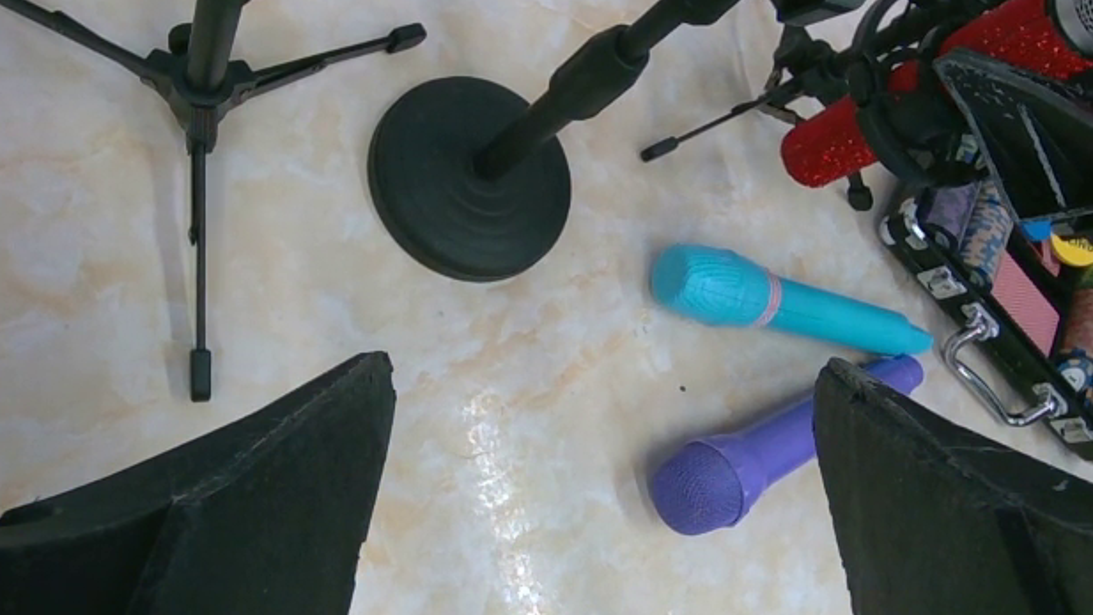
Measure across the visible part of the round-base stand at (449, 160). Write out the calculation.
True size ≈ 10.7 cm
Endpoints: (394, 105), (543, 254)
Size in pixels = √((543 - 394)² + (254 - 105)²) = 211 px
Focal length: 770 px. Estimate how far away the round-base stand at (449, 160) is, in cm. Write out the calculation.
Distance = focal length × true size / size in pixels = 770 × 10.7 / 211 = 39.0 cm
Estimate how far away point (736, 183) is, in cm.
51.2
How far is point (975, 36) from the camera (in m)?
0.327
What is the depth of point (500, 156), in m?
0.373
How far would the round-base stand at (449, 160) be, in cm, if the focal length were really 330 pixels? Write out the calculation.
Distance = focal length × true size / size in pixels = 330 × 10.7 / 211 = 16.7 cm
